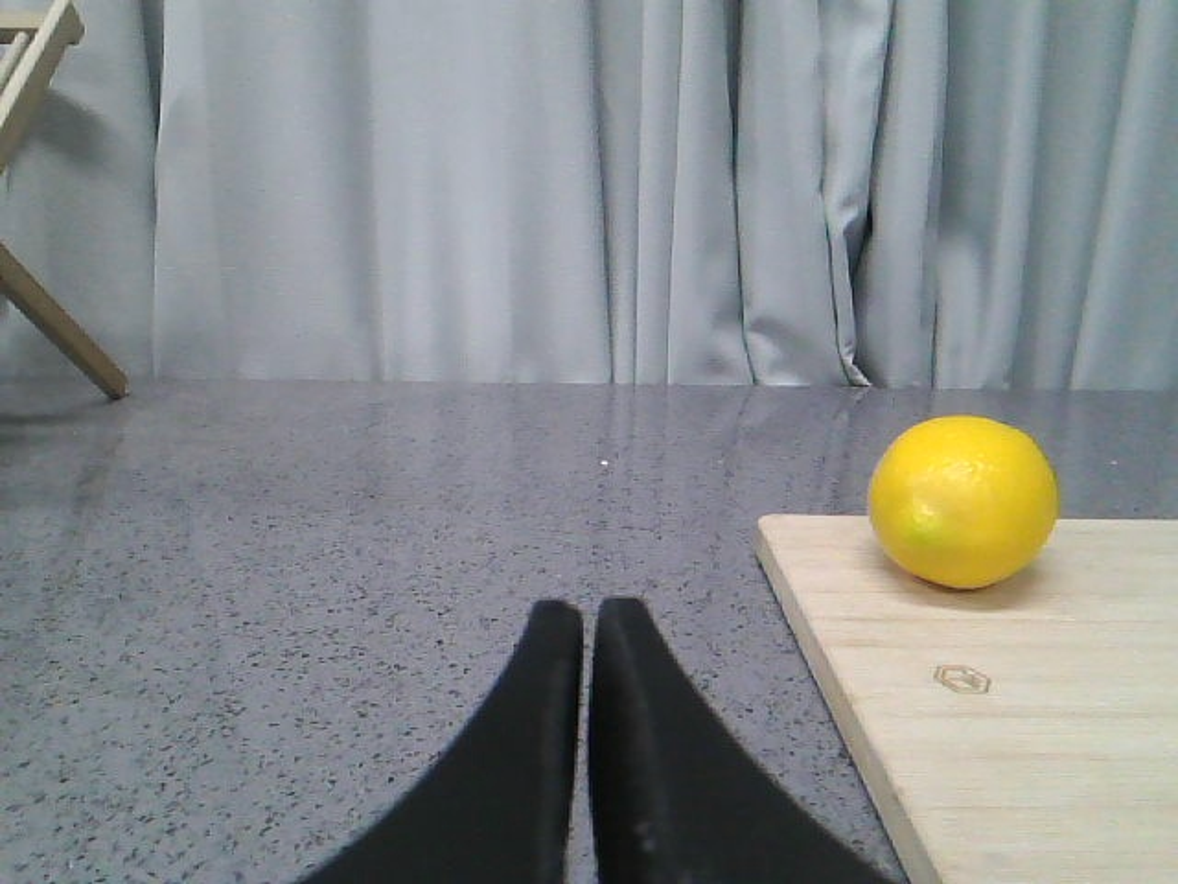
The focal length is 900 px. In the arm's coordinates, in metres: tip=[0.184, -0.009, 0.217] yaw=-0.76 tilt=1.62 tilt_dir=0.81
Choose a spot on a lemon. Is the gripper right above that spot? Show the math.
Lemon: pixel (963, 501)
Going straight down, the gripper lands: below the picture
Gap right in the picture ~ 0.141 m
Gap up in the picture ~ 0.202 m
Picture right, in the arm's axes = (cos(yaw), sin(yaw)) = (cos(-0.76), sin(-0.76)) = (0.725, -0.689)
Picture up, in the arm's axes = (-sin(yaw), cos(yaw)) = (0.689, 0.725)
Move = gap right * picture right + gap up * picture up = 0.141 * (0.725, -0.689) + 0.202 * (0.689, 0.725) = (0.241, 0.049) m
New position = tip + move = (0.184, -0.009) + (0.241, 0.049) = (0.425, 0.040) m
Distance to move = sqrt(0.241**2 + 0.049**2) = 0.246 m
Lined up (within 0.02 m)? 0.246 >= 0.02, so no
